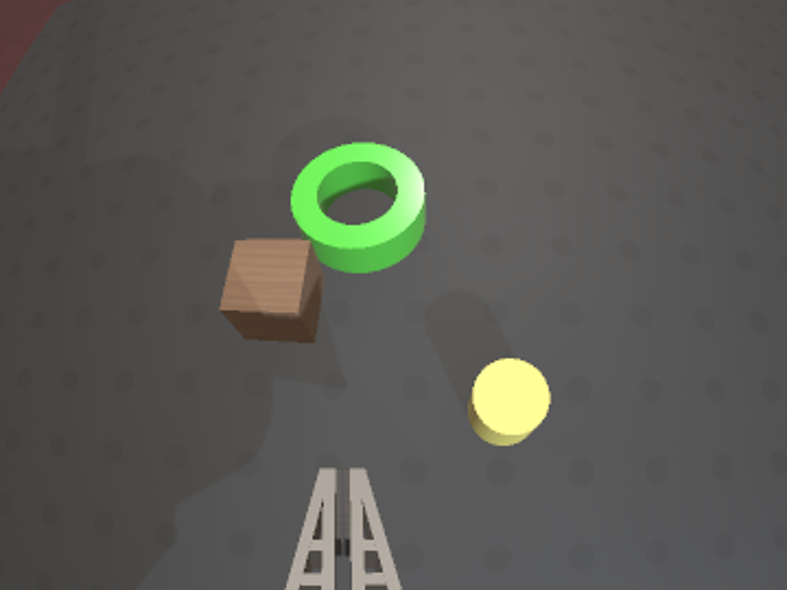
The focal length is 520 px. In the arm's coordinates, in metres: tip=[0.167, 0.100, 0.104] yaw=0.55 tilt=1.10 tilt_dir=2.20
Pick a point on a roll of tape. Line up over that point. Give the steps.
Roll of tape: at (359, 175)
Where the gripper would land if lowered vertically: (365, 494)
Gap right in the image ~ 0.003 m
Gap up in the image ~ 0.129 m
Image right, in the arm's axes = (cos(yaw), sin(yaw)) = (cos(0.55), sin(0.55)) = (0.853, 0.523)
Image up, in the arm's axes = (-sin(yaw), cos(yaw)) = (-0.523, 0.853)
Move = gap right * image right + gap up * image up = 0.003 * (0.853, 0.523) + 0.129 * (-0.523, 0.853) = (-0.065, 0.112) m
New position = tip + move = (0.167, 0.100) + (-0.065, 0.112) = (0.102, 0.212) m
Length of the move = sqrt((-0.065)**2 + 0.112**2) = 0.129 m
Already lined up (within 0.02 m)? 0.129 >= 0.02, so no
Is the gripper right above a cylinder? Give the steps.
Cylinder: at (508, 400)
Where the gripper would land if lowered vertically: (365, 494)
Gap right in the image ~ 0.050 m
Gap up in the image ~ 0.026 m
Image right, in the arm's axes = (cos(yaw), sin(yaw)) = (cos(0.55), sin(0.55)) = (0.853, 0.523)
Image up, in the arm's axes = (-sin(yaw), cos(yaw)) = (-0.523, 0.853)
Move = gap right * image right + gap up * image up = 0.050 * (0.853, 0.523) + 0.026 * (-0.523, 0.853) = (0.029, 0.048) m
New position = tip + move = (0.167, 0.100) + (0.029, 0.048) = (0.196, 0.148) m
Length of the move = sqrt(0.029**2 + 0.048**2) = 0.056 m
Lined up (within 0.02 m)? 0.056 >= 0.02, so no
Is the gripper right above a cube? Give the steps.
Cube: at (274, 291)
Where the gripper would land if lowered vertically: (365, 494)
Gap right in the image ~ -0.026 m
Gap up in the image ~ 0.066 m
Image right, in the arm's axes = (cos(yaw), sin(yaw)) = (cos(0.55), sin(0.55)) = (0.853, 0.523)
Image up, in the arm's axes = (-sin(yaw), cos(yaw)) = (-0.523, 0.853)
Move = gap right * image right + gap up * image up = -0.026 * (0.853, 0.523) + 0.066 * (-0.523, 0.853) = (-0.057, 0.043) m
New position = tip + move = (0.167, 0.100) + (-0.057, 0.043) = (0.110, 0.143) m
Length of the move = sqrt((-0.057)**2 + 0.043**2) = 0.071 m
Lined up (within 0.02 m)? 0.071 >= 0.02, so no
